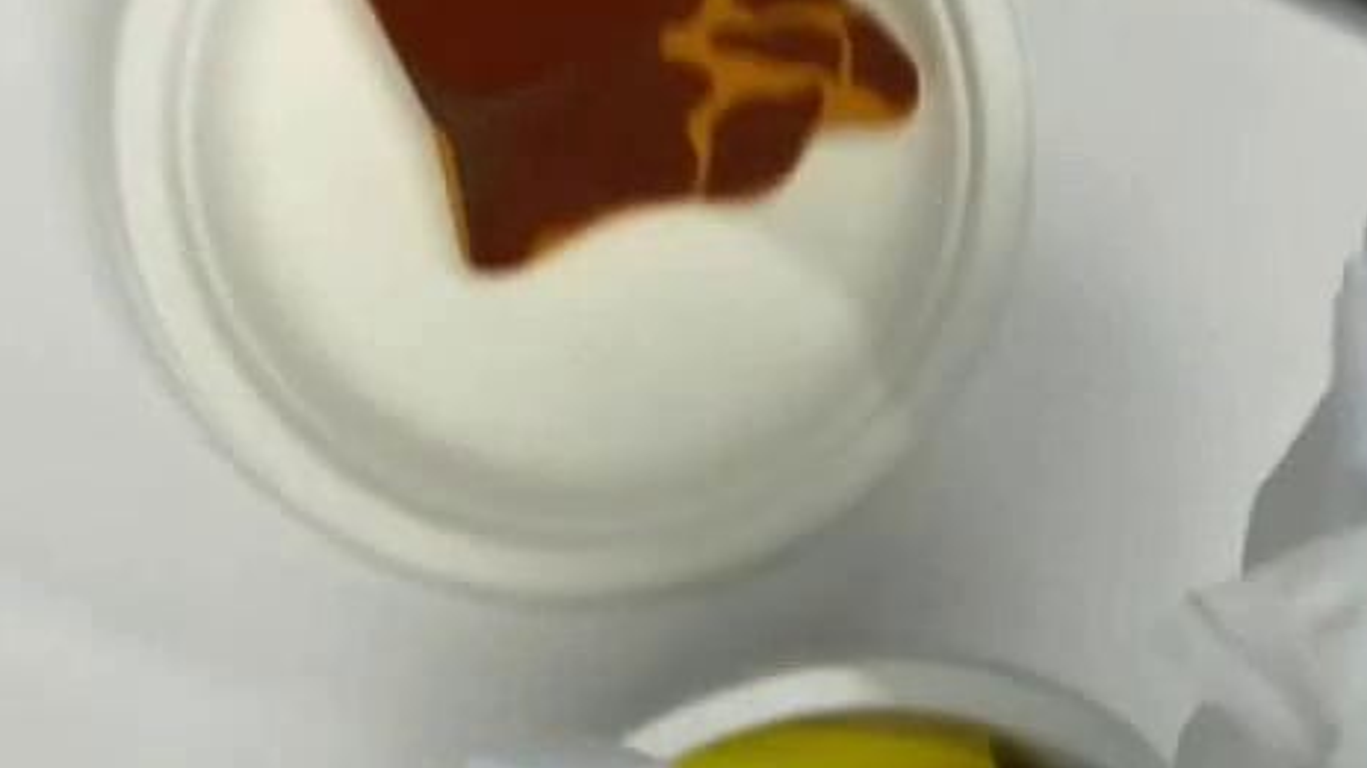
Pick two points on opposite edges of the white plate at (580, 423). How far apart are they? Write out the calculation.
Actual span ≈ 15.6 cm
Edges: (110, 132), (1025, 132)
Span in the image = 1025 − 110 = 915 px
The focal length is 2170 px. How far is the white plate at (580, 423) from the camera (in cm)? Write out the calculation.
Distance from the camera = focal length × actual span / span in the image = 2170 × 15.6 / 915 = 37.0 cm
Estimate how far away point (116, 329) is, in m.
0.370
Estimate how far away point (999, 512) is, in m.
0.431
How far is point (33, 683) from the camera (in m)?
0.393
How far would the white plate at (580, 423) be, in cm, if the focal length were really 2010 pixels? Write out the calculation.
Distance from the camera = focal length × actual span / span in the image = 2010 × 15.6 / 915 = 34.3 cm
